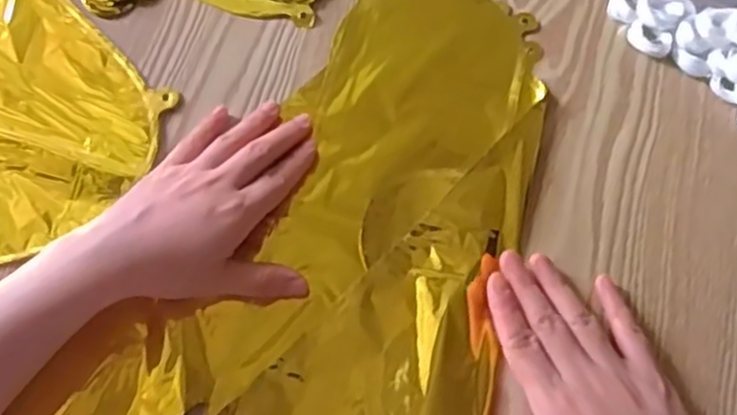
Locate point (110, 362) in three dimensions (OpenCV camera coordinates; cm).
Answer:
(-14.9, 8.8, 40.6)

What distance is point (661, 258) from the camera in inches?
17.54

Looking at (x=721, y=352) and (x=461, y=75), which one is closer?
(x=721, y=352)

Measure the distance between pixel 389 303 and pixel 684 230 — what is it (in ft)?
0.597

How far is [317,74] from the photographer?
1.551 ft

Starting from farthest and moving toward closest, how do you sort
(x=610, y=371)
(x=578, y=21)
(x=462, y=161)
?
1. (x=578, y=21)
2. (x=462, y=161)
3. (x=610, y=371)

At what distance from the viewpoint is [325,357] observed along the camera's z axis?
1.349 ft

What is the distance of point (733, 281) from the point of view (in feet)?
1.449

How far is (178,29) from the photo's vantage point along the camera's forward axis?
480 mm

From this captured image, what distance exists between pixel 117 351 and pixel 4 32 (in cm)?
23.8

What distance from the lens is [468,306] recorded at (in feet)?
1.385

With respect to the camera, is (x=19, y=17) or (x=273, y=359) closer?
(x=273, y=359)

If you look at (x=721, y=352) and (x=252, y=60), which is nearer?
(x=721, y=352)

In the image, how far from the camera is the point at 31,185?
0.431 meters

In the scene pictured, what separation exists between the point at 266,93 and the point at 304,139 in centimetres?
4.6

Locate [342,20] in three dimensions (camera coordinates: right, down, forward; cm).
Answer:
(-1.9, -12.9, 48.8)

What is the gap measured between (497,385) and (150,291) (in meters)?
0.197

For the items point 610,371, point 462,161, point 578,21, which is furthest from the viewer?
point 578,21

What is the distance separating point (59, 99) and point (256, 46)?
13.6cm

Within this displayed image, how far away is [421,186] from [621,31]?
17.8 centimetres

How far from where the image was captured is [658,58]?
19.21 inches

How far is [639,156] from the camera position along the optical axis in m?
0.466

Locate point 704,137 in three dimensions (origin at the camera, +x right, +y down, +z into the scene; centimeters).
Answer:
(20.5, -4.5, 47.1)
